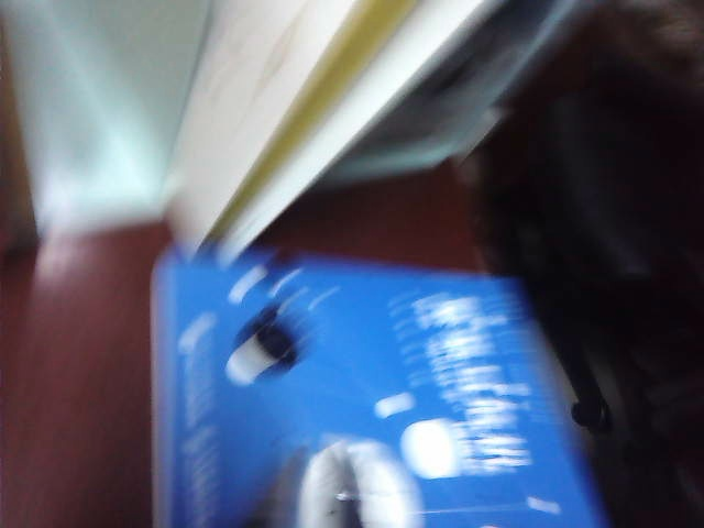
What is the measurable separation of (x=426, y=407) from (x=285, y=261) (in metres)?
0.114

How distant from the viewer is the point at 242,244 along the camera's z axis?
0.264m

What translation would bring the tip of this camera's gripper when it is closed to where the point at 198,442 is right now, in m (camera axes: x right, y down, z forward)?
(-0.060, 0.037, 0.118)

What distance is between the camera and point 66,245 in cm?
23.9

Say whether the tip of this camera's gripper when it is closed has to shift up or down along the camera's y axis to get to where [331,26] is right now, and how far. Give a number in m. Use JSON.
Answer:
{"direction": "up", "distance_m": 0.123}

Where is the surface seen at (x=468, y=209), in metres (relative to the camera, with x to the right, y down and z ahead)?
(0.086, -0.045, 0.401)

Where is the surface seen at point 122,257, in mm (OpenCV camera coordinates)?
(-118, -4, 249)

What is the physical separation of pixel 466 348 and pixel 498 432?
5.0 cm

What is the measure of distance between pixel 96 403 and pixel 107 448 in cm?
1.9

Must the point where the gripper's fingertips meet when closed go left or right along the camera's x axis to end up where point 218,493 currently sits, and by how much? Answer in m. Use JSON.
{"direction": "left", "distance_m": 0.049}

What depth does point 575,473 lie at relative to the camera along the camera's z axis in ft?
0.947

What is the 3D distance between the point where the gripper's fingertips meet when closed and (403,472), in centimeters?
16.1

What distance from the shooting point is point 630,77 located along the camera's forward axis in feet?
3.789

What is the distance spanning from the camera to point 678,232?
106.3 cm

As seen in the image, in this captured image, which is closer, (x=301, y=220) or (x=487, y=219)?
(x=301, y=220)

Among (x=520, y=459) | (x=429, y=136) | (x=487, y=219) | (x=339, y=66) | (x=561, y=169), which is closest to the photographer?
(x=339, y=66)

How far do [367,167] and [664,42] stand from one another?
126.0cm

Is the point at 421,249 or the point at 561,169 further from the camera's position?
the point at 561,169

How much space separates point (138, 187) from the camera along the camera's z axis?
0.881ft

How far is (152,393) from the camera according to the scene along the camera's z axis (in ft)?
0.731

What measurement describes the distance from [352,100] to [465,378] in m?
0.170

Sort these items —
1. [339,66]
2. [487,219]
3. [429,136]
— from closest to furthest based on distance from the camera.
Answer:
[339,66]
[429,136]
[487,219]

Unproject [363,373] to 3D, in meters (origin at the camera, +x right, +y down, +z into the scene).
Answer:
(0.001, 0.056, 0.260)

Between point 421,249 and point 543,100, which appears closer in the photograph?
point 421,249

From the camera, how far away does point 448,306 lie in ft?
1.021

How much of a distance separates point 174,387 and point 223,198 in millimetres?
90

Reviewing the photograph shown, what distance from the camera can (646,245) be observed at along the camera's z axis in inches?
38.63
